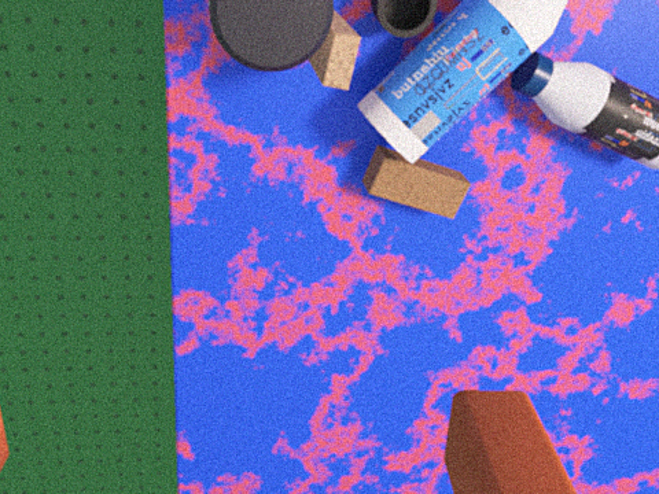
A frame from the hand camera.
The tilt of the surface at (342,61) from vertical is 90 degrees.
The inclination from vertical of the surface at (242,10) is 90 degrees.
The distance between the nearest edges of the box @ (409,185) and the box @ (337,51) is 3 in.
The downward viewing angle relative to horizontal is 60 degrees.
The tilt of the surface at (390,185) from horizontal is 0 degrees.
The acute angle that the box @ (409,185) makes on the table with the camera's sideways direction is 22 degrees.
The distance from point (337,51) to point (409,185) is 6 in.
